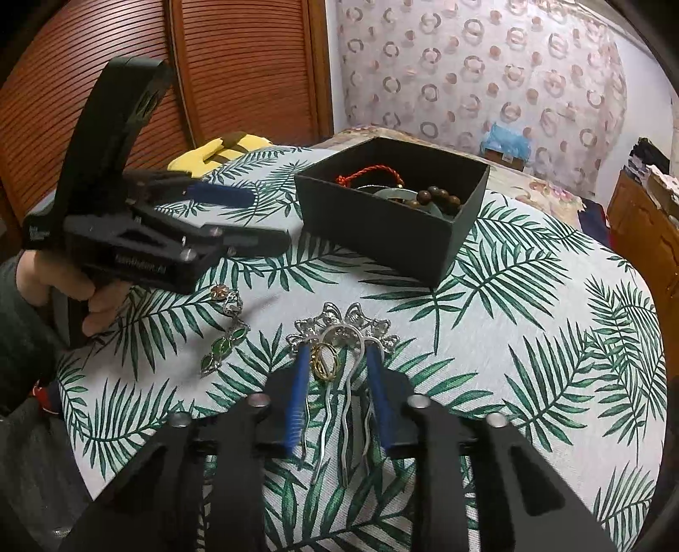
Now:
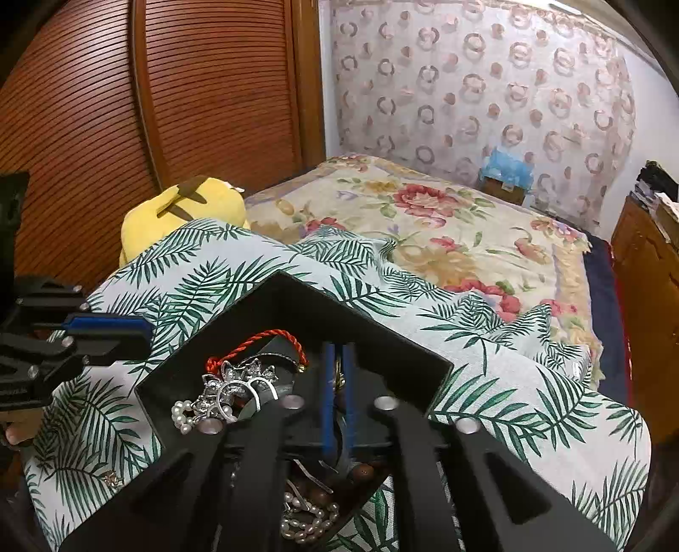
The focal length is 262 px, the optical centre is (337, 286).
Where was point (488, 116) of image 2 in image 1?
[487, 94]
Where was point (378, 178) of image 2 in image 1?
hidden
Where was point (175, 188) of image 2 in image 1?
[218, 140]
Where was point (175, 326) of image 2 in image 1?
[278, 191]
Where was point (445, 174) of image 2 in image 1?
[448, 147]
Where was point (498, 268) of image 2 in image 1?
hidden
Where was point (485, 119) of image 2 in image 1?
[484, 97]
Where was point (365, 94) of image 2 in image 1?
[371, 74]
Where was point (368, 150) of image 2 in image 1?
[375, 125]
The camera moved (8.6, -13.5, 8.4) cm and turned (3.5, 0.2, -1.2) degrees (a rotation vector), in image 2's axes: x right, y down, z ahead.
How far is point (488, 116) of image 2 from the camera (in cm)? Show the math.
Match in image 1: (487, 94)
Lens distortion: too large to triangulate
Estimated depth ≈ 126.5 cm
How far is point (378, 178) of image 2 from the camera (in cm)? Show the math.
Match in image 1: hidden, so can't triangulate
Estimated depth ≈ 112.2 cm
